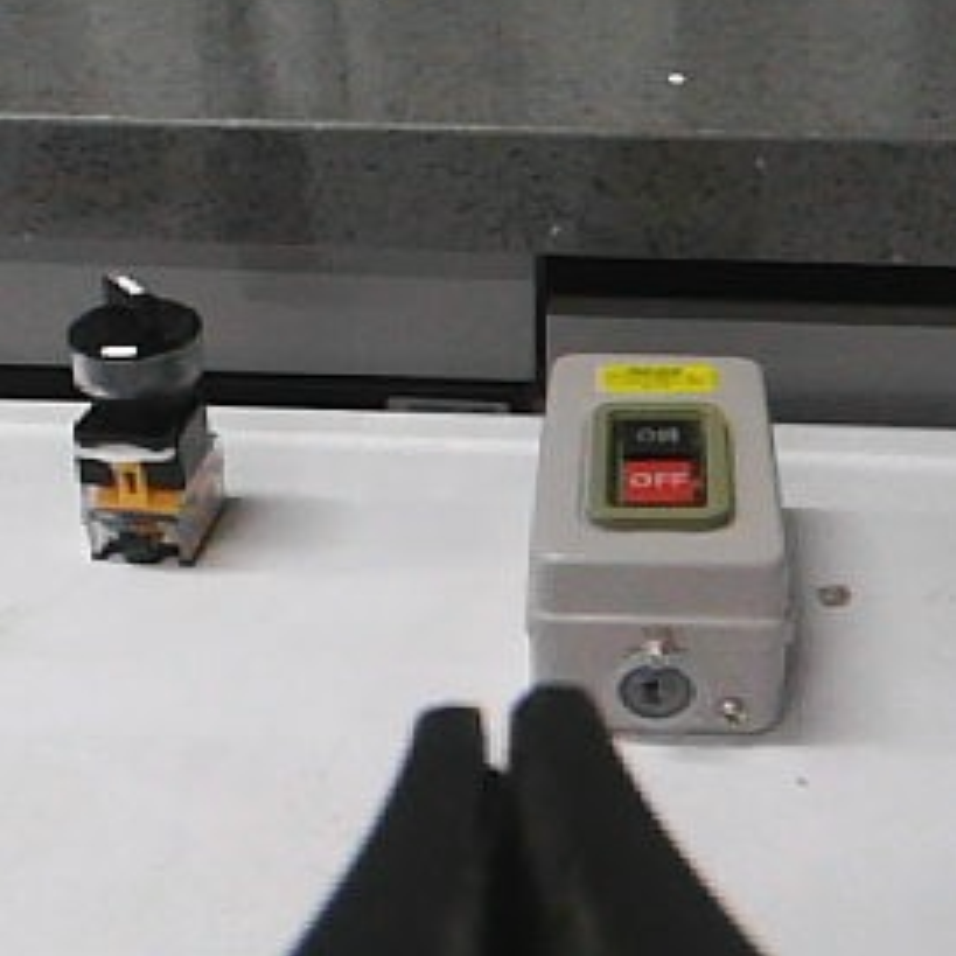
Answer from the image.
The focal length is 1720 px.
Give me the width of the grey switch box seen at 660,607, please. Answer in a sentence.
The real-world width of the grey switch box seen at 660,607 is close to 0.056 meters.
